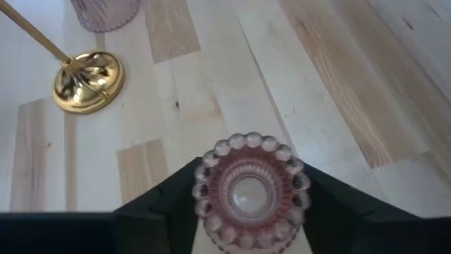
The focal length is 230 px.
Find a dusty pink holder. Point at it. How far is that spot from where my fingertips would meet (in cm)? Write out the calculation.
Where the fingertips would meet: pixel (248, 167), depth: about 10.9 cm
Dusty pink holder: pixel (252, 184), depth: about 8.1 cm
Ahead = object depth - fingertip depth = 8.1 - 10.9 = -2.8 cm
Right of the fingertips: about -0.1 cm
Down from the fingertips: about 0.1 cm
Total distance = sqrt(ahead^2 + right^2 + down^2) = sqrt((-2.8)^2 + (-0.1)^2 + 0.1^2) = 2.8 cm
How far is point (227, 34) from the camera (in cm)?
21.8
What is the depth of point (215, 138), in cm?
18.0
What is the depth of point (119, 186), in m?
0.173
